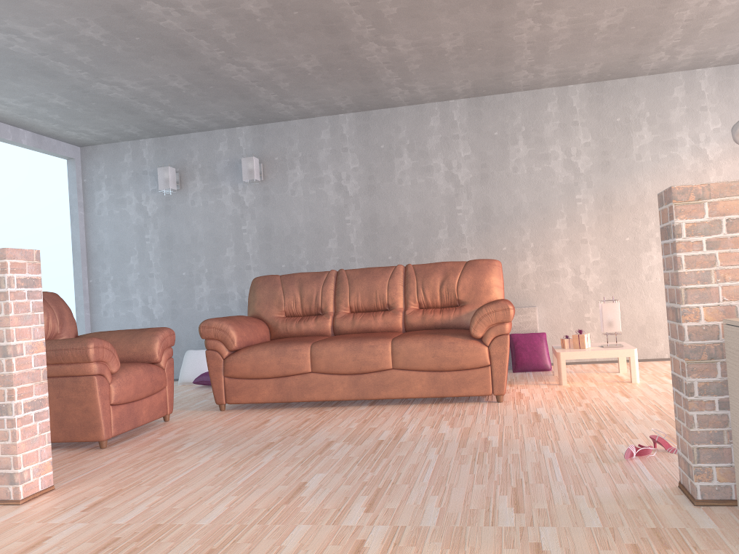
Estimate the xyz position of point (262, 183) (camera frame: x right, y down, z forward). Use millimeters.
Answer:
(-1049, -914, 6309)

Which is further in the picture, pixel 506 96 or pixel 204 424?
pixel 506 96

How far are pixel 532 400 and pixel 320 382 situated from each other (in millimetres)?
1400

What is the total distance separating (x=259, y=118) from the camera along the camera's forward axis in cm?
609

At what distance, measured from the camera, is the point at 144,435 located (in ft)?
12.8

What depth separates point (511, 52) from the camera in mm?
4797

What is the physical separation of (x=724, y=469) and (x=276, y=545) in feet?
4.81

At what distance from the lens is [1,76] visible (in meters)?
4.58

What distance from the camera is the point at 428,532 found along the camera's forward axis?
2046mm

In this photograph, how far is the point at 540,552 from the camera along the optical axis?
1.84m

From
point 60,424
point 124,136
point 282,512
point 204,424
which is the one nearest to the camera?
point 282,512

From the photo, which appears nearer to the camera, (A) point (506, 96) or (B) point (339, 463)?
(B) point (339, 463)

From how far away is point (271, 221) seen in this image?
247 inches

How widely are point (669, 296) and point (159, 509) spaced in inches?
80.2

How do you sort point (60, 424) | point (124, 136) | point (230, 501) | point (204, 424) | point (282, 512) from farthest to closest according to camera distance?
1. point (124, 136)
2. point (204, 424)
3. point (60, 424)
4. point (230, 501)
5. point (282, 512)

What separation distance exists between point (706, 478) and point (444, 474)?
38.6 inches

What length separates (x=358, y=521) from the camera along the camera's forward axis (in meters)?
2.19

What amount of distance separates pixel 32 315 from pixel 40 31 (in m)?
2.05

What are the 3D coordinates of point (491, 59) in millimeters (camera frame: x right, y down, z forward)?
(930, -1658, 4923)

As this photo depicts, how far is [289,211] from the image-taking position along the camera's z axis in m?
6.25

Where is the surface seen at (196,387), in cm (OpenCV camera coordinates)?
(-158, 101, 586)

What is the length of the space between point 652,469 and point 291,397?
249 centimetres

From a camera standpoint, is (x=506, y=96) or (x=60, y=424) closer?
(x=60, y=424)
